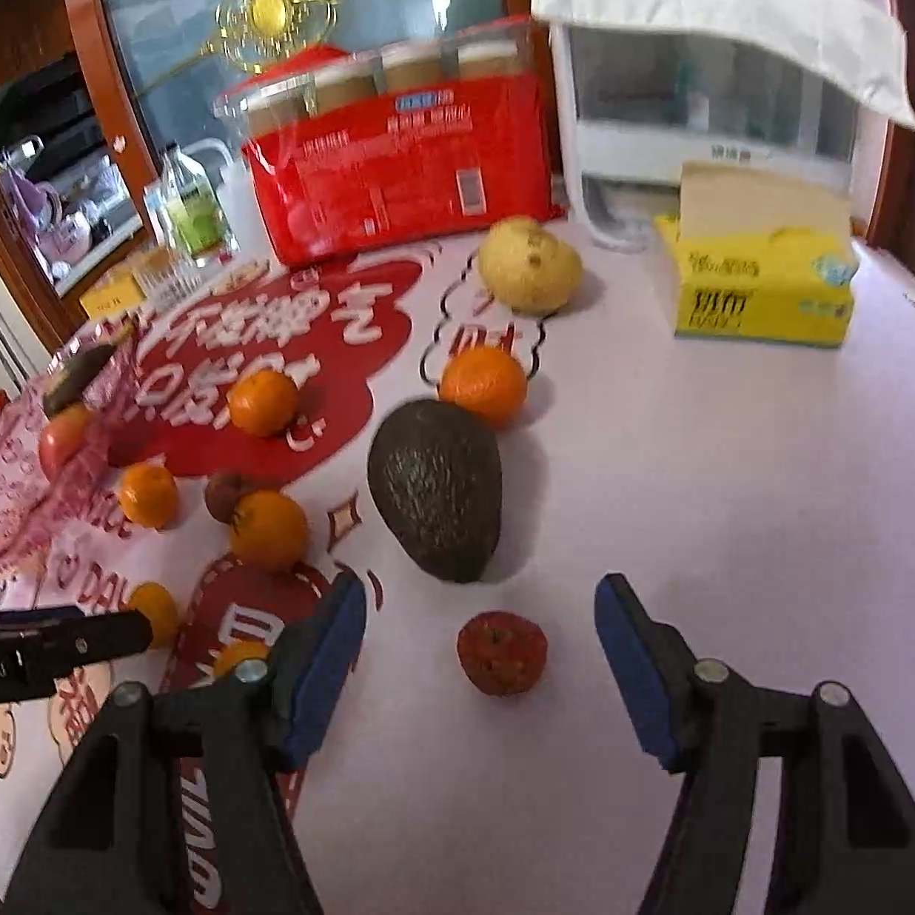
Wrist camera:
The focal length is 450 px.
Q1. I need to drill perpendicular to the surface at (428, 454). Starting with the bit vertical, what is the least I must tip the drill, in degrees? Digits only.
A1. 15

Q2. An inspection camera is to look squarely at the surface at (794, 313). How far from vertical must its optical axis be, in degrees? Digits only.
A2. 89

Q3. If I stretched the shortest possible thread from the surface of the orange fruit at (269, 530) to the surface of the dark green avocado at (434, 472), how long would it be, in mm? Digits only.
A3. 39

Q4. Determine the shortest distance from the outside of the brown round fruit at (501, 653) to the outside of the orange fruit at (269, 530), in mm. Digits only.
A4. 86

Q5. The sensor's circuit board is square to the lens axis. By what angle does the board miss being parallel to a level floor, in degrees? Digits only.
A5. 40

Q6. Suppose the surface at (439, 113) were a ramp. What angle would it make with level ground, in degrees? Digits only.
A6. 84

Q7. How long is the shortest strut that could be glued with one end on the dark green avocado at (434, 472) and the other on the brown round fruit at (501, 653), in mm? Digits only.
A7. 18

